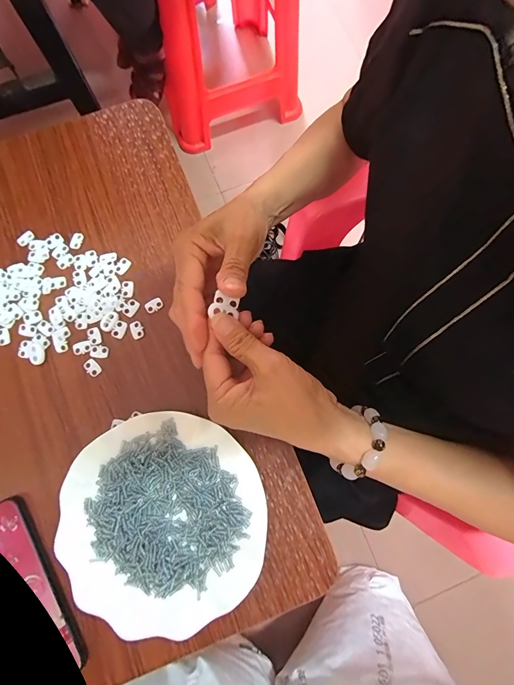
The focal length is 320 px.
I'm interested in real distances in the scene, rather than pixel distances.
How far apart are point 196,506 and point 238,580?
7.2 centimetres

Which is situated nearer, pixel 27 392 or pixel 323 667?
pixel 27 392

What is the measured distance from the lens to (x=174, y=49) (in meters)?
0.756

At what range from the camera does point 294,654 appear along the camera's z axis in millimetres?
621

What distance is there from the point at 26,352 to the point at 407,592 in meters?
0.969

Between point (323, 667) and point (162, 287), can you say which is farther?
point (323, 667)

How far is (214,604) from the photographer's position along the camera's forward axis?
0.283 metres

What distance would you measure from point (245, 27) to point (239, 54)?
3.93 inches

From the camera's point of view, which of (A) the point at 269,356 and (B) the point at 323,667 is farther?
(B) the point at 323,667

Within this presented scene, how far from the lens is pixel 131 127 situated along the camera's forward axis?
0.393 metres

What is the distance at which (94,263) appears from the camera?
355 millimetres

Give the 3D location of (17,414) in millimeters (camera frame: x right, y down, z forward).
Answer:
(-250, 75, 335)

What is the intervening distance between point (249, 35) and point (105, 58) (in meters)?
0.513

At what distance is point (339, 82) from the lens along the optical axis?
1.655 meters

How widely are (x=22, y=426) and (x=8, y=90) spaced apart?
0.444 meters

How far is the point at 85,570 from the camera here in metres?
0.290

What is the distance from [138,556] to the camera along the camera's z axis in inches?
11.42

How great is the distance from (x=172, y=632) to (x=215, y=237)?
0.336 meters

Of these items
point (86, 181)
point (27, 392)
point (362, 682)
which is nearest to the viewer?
point (27, 392)

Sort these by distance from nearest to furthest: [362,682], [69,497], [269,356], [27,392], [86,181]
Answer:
[269,356] < [69,497] < [27,392] < [86,181] < [362,682]

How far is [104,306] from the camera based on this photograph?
1.135 feet

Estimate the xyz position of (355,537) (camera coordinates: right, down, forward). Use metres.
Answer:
(0.256, 0.506, 0.829)

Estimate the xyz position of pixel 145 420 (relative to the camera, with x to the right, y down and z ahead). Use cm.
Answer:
(-10.8, 7.5, 30.8)
